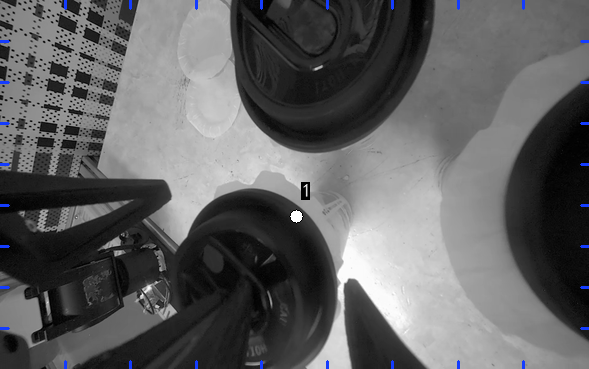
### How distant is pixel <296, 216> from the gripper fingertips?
The gap is 4 cm.

